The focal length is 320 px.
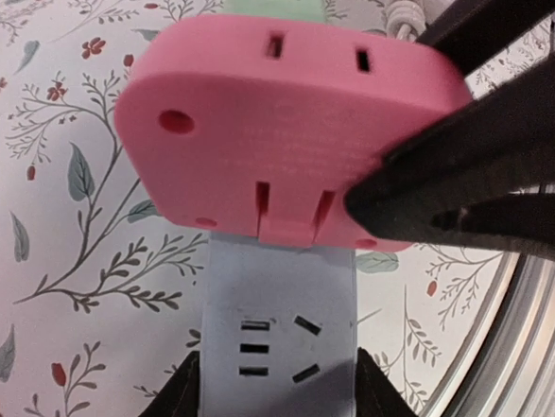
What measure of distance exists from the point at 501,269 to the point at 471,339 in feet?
0.164

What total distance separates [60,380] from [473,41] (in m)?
0.185

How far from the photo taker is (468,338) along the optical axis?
152 mm

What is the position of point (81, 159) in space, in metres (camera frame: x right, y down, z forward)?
(-0.098, -0.024, 0.140)

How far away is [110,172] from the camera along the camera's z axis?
141 millimetres

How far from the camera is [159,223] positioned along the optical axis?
0.140 meters

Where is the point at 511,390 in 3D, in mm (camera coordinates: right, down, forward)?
(148, 116, 146)

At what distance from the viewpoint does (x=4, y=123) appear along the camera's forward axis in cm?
13.6

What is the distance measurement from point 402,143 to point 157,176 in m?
0.045

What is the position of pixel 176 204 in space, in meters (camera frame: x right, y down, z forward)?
(-0.023, -0.001, 0.070)

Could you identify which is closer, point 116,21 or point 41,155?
point 41,155

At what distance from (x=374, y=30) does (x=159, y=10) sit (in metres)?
0.148

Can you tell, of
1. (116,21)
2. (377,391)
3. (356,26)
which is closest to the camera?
(377,391)

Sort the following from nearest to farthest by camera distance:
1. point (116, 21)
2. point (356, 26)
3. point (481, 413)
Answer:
point (481, 413)
point (116, 21)
point (356, 26)

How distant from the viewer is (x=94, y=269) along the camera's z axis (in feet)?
0.422

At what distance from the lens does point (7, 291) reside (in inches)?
4.57

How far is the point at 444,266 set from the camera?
159 millimetres

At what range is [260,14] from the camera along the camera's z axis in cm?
6.5

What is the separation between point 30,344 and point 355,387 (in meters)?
0.143

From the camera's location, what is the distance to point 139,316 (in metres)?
0.128

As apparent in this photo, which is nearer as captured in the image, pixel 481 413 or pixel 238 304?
pixel 238 304

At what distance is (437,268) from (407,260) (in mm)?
20
